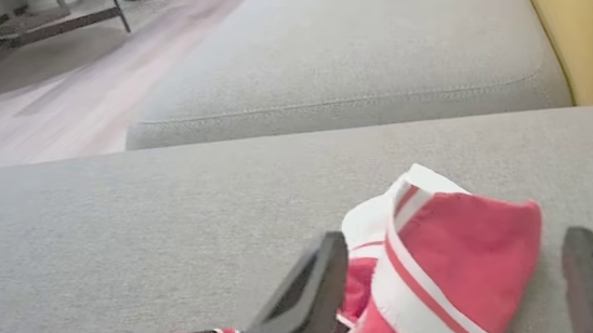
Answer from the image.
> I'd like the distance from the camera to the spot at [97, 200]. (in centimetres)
About 45.8 centimetres from the camera.
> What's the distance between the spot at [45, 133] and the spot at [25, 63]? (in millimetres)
roughly 921 millimetres
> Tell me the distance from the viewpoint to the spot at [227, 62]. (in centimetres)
Roughly 75.6 centimetres.
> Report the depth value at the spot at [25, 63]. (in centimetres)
Somewhere near 257.5 centimetres.
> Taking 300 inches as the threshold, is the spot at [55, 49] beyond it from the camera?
no
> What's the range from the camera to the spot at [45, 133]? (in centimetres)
Its depth is about 179.8 centimetres.
